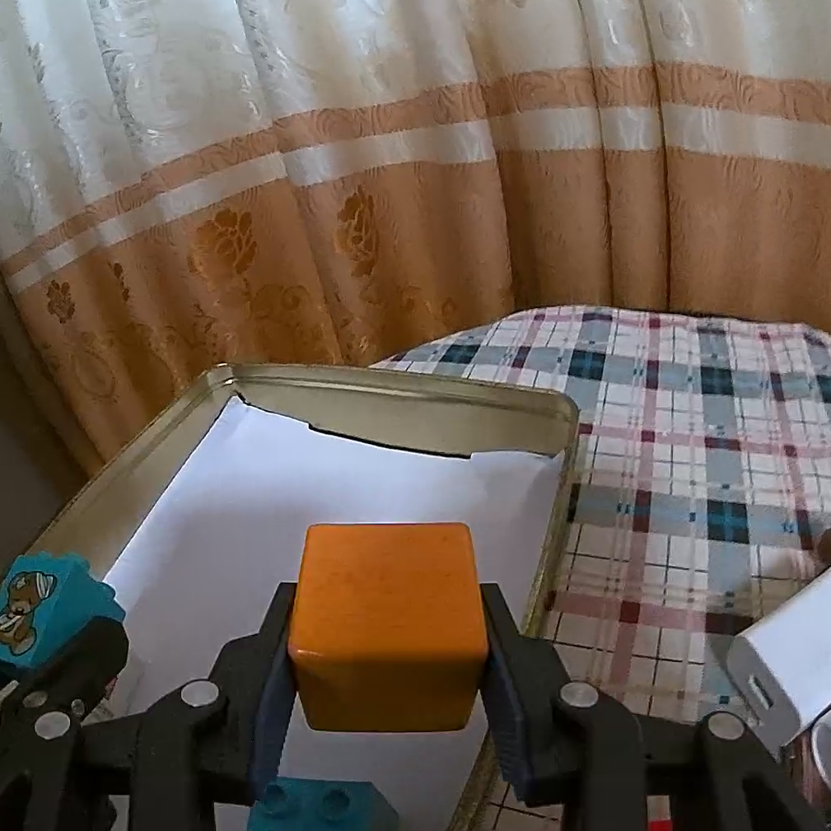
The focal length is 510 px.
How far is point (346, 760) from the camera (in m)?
0.146
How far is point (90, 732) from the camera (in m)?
0.067
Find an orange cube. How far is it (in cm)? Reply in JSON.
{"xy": [385, 624], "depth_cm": 9.6}
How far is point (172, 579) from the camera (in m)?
0.214
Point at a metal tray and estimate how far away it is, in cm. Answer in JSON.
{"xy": [437, 406], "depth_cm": 23.2}
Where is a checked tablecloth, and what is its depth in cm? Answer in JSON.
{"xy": [749, 459], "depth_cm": 20.6}
